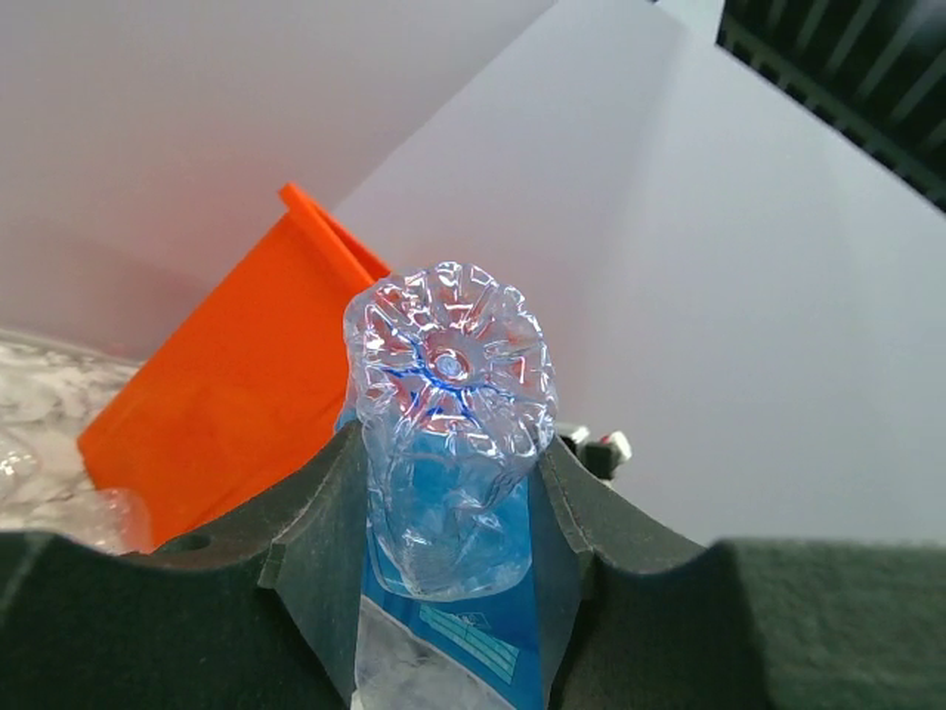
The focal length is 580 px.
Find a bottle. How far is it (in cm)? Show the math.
Location: (451, 376)
Edge pixels: (443, 601), (453, 262)
Span in the image = √((453 - 443)² + (601 - 262)²) = 339 px
Real span ≈ 8.8 cm
Depth = focal length · real span / span in the image = 580 · 8.8 / 339 = 15.1 cm
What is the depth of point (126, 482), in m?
0.611
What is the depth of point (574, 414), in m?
0.810
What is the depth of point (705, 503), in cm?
76.2
